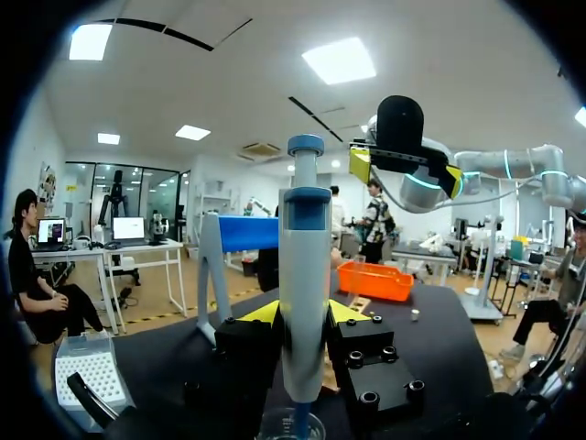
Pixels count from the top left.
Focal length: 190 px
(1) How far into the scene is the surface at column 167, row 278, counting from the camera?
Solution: 1.77 meters
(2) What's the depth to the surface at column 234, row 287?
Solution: 2.60 meters
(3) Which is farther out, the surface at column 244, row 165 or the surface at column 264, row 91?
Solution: the surface at column 244, row 165
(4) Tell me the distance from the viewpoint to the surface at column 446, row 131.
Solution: 2.27 meters
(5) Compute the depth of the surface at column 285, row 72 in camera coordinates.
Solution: 1.64 meters
